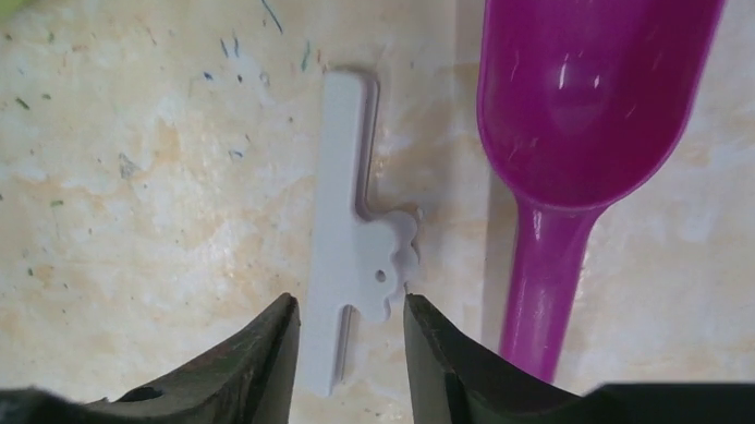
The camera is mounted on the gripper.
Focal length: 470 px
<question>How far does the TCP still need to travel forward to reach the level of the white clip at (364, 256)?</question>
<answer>3.9cm</answer>
